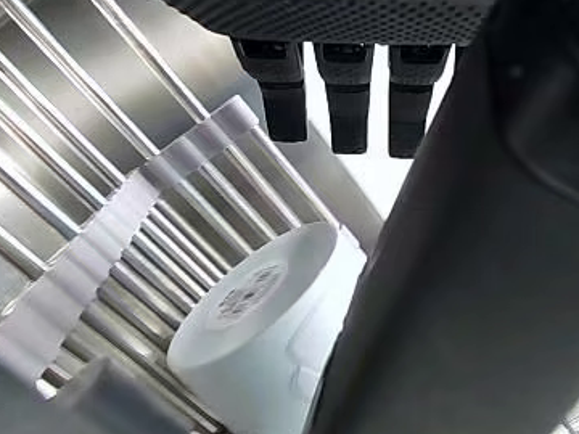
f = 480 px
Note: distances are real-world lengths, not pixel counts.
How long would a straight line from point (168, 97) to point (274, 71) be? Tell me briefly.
About 0.25 metres, straight-line.
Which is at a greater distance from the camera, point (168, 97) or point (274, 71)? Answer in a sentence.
It's point (168, 97).
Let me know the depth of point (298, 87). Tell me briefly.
Somewhere near 0.16 metres.
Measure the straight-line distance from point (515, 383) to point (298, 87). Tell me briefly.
Somewhere around 0.12 metres.
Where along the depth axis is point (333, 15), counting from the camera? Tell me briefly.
About 0.08 metres from the camera.
